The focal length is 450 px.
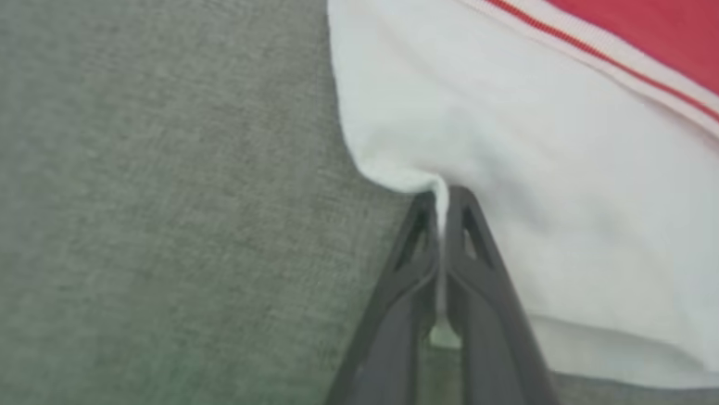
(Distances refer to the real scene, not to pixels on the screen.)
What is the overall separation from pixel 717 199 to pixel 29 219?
0.169m

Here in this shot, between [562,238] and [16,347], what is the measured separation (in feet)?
0.387

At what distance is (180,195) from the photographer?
0.345ft

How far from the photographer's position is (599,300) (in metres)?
0.104

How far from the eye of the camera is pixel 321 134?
0.373ft

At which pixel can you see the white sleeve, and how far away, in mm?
(566, 207), 108 mm

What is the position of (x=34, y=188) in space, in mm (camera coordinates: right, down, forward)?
(-67, -3, 103)

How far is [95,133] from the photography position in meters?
0.108

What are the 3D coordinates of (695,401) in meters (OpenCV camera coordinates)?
(0.085, 0.051, 0.100)

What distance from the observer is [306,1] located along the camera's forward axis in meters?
0.129

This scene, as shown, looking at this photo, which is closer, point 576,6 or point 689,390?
point 689,390

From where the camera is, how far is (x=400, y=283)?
0.080m

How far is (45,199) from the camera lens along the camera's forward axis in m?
0.103

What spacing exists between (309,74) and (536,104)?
0.063 meters

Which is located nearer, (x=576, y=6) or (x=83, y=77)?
(x=83, y=77)

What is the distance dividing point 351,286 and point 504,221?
41 mm

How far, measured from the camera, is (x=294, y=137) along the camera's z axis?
0.112 metres
